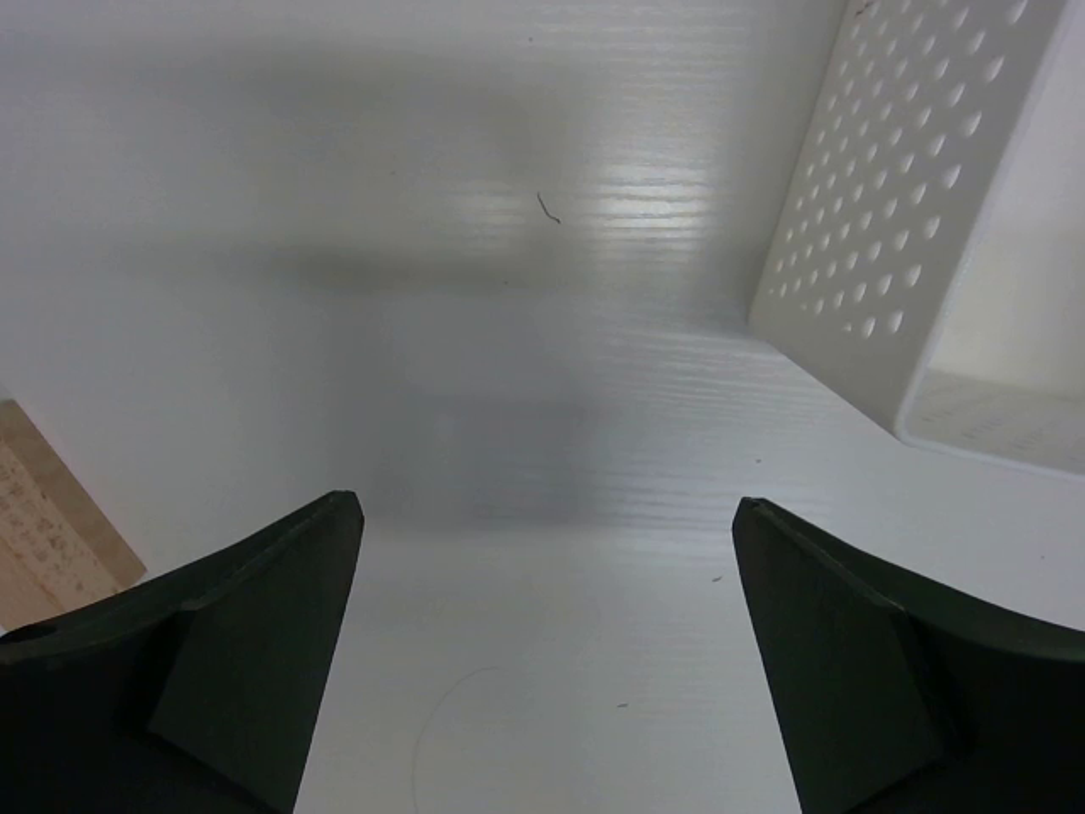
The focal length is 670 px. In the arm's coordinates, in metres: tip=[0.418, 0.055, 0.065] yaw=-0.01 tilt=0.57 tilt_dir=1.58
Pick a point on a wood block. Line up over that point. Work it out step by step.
Wood block: pixel (65, 558)
Spot straight below the gripper: (547, 413)
Error right in the picture ≈ -0.168 m
Error up in the picture ≈ -0.050 m
Picture right, in the arm's axes = (cos(yaw), sin(yaw)) = (cos(-0.01), sin(-0.01)) = (1.000, -0.010)
Picture up, in the arm's axes = (-sin(yaw), cos(yaw)) = (0.010, 1.000)
Move = error right × picture right + error up × picture up = -0.168 × (1.000, -0.010) + (-0.050) × (0.010, 1.000) = (-0.169, -0.048) m
Goal = tip + move = (0.418, 0.055) + (-0.169, -0.048) = (0.249, 0.007) m
Length of the move = √((-0.169)² + (-0.048)²) = 0.176 m
Lined up to begin with (within 0.02 m)? 0.176 ≥ 0.02, so no
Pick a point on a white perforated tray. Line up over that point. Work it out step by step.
White perforated tray: pixel (924, 275)
Spot straight below the gripper: (547, 413)
Error right in the picture ≈ 0.070 m
Error up in the picture ≈ 0.053 m
Picture right, in the arm's axes = (cos(yaw), sin(yaw)) = (cos(-0.01), sin(-0.01)) = (1.000, -0.010)
Picture up, in the arm's axes = (-sin(yaw), cos(yaw)) = (0.010, 1.000)
Move = error right × picture right + error up × picture up = 0.070 × (1.000, -0.010) + 0.053 × (0.010, 1.000) = (0.071, 0.052) m
Goal = tip + move = (0.418, 0.055) + (0.071, 0.052) = (0.489, 0.107) m
Length of the move = √(0.071² + 0.052²) = 0.088 m
Lined up to begin with (within 0.02 m)? 0.088 ≥ 0.02, so no
